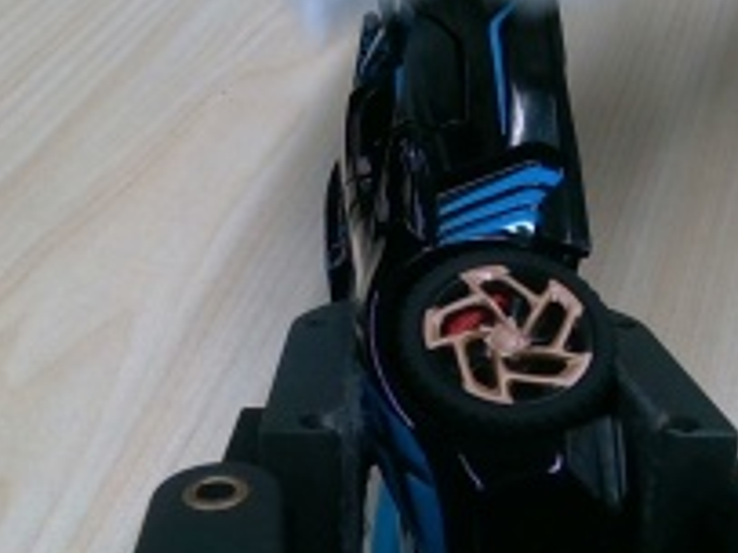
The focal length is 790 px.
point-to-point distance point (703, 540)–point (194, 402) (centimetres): 11
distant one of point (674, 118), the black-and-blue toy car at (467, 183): point (674, 118)
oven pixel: not found
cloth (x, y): not in this picture
